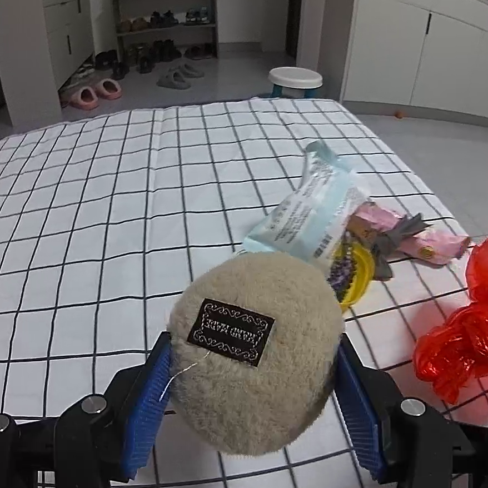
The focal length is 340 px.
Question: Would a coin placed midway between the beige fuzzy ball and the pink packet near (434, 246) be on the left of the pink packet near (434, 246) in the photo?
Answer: yes

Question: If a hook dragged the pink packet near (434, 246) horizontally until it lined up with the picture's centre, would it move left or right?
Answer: left

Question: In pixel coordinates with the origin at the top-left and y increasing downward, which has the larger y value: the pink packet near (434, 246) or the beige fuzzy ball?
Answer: the beige fuzzy ball

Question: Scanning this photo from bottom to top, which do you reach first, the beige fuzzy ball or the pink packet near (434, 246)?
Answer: the beige fuzzy ball

